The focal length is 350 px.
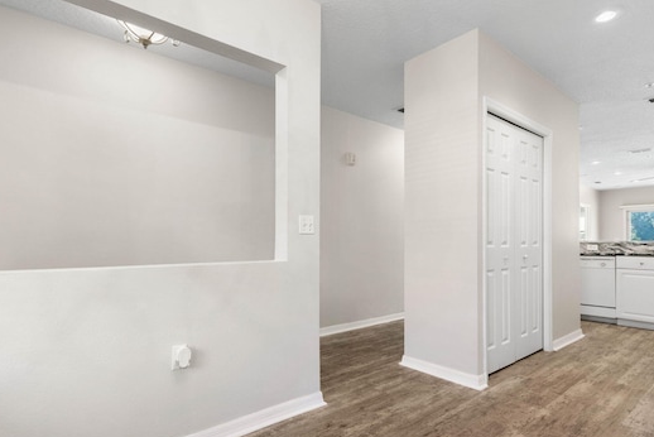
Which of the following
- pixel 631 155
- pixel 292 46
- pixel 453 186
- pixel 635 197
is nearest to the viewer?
pixel 292 46

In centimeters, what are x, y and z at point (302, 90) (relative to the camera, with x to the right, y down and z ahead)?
(-17, -82, 234)

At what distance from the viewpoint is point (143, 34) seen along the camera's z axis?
2.30 metres

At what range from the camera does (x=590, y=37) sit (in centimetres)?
298

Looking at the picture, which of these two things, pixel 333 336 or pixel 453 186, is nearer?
pixel 453 186

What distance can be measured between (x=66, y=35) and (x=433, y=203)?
3.14m

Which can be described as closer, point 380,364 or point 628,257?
point 380,364

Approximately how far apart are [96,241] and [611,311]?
595cm

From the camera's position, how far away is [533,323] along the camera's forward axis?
347 cm

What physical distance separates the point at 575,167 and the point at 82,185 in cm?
489

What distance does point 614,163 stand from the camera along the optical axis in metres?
7.74

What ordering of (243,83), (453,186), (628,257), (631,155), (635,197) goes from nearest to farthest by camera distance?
(453,186), (243,83), (628,257), (631,155), (635,197)

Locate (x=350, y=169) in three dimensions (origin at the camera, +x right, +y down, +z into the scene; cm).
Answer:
(28, -59, 449)

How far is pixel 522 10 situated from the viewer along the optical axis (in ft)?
8.59

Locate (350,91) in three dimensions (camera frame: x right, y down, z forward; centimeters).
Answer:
(24, -135, 390)

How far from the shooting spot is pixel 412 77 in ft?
10.7

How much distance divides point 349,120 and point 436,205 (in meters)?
1.97

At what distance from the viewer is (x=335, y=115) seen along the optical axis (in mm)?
4372

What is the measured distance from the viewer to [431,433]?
6.54 ft

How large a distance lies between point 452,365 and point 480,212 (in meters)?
1.22

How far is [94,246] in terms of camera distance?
2.65 m

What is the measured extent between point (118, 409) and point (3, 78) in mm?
2366

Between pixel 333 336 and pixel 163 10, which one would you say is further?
pixel 333 336
